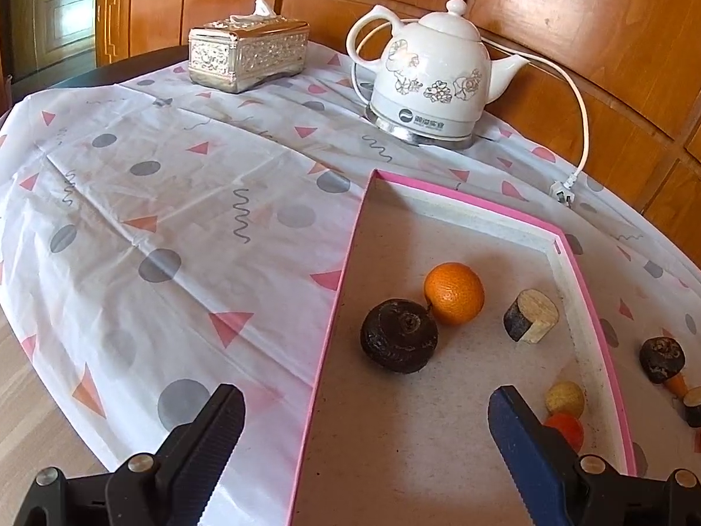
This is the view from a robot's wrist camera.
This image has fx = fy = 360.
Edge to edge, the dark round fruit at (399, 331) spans 40mm.
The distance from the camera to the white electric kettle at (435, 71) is 354mm.
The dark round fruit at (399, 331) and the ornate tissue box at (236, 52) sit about 444mm from each other.
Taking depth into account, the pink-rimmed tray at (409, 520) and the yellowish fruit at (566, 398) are 116mm apart.
